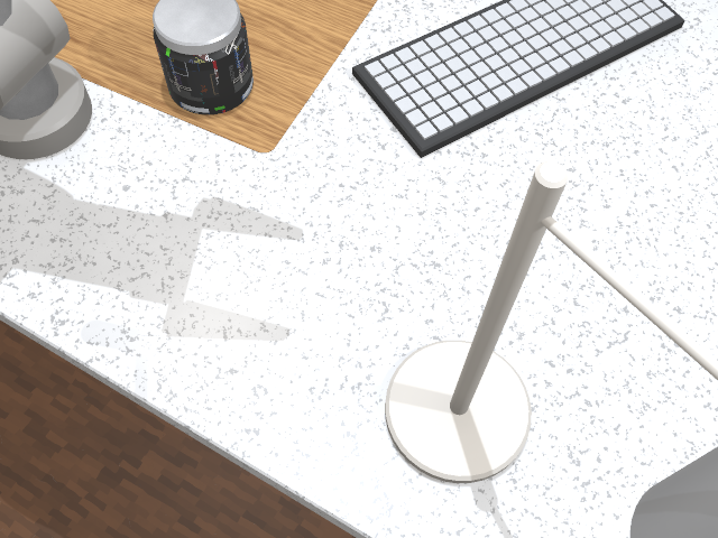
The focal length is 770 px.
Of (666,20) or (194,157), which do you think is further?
(666,20)

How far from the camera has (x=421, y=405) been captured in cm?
62.8

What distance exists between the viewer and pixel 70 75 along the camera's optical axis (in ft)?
2.509

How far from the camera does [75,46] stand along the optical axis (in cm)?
83.0

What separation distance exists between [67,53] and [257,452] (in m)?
0.485

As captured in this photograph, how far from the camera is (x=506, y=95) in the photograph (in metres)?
0.788

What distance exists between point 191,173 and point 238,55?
0.122 meters

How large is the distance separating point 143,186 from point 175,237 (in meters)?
0.068

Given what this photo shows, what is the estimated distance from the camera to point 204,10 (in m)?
0.722

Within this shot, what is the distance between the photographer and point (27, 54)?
0.675 metres

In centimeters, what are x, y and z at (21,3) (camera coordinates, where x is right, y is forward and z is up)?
(-28.9, 66.7, 22.7)

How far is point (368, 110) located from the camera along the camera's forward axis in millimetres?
796

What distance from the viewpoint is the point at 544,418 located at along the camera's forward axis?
2.095 feet

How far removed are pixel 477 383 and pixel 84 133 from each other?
18.53 inches

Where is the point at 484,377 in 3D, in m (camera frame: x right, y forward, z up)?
(0.104, 0.641, -0.090)

